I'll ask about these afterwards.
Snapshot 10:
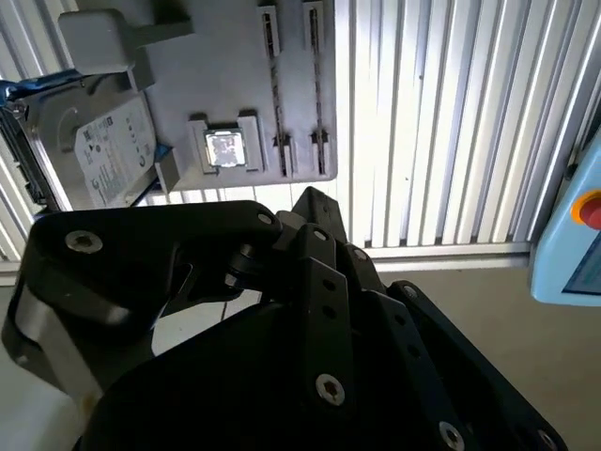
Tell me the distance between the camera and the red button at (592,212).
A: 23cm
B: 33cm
B

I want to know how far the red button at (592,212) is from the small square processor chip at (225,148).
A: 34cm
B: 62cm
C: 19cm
A

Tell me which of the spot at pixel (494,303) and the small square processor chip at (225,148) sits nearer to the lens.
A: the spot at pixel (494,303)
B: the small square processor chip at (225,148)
B

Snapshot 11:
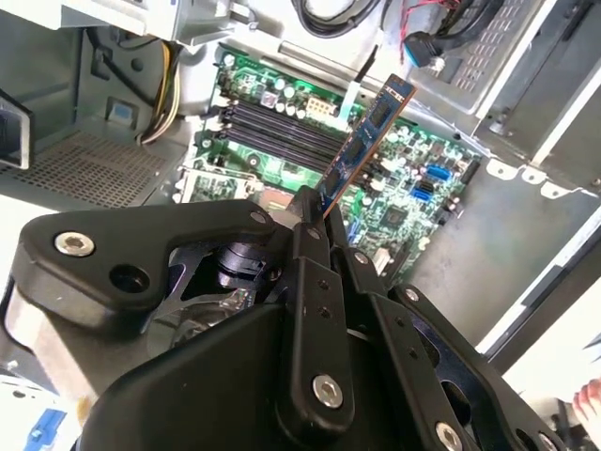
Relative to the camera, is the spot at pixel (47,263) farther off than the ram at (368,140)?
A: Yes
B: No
B

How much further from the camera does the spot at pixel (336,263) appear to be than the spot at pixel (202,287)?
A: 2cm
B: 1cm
A

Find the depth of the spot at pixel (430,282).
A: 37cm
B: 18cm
A

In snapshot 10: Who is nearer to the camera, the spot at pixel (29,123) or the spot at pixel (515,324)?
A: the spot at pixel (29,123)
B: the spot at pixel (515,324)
A

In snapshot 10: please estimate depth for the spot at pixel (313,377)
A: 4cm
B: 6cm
B

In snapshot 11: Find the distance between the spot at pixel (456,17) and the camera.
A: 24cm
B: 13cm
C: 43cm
A

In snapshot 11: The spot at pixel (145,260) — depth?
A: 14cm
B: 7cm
B

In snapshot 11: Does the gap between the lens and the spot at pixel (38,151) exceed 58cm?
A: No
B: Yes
A

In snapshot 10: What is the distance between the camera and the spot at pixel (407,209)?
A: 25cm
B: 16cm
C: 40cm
C

